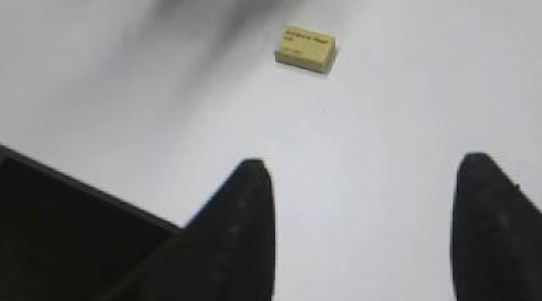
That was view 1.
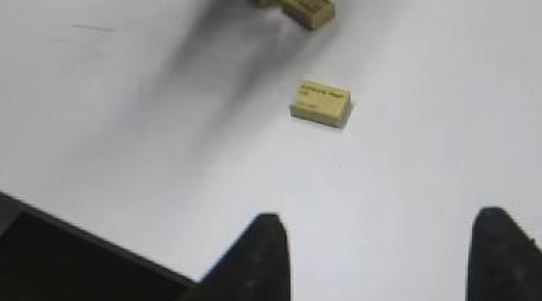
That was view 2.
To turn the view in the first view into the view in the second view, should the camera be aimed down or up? up
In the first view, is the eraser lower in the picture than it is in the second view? no
